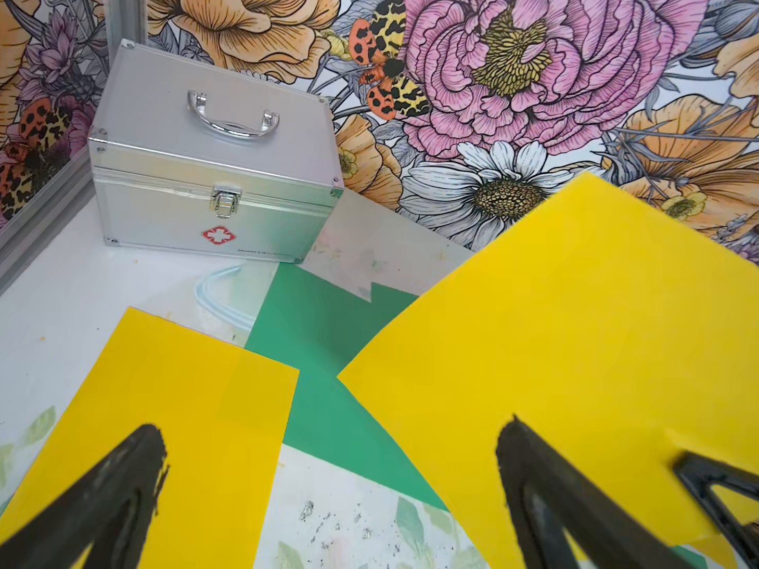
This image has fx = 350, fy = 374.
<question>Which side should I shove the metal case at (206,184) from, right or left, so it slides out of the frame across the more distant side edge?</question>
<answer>left</answer>
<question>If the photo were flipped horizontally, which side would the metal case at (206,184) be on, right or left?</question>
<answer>right</answer>
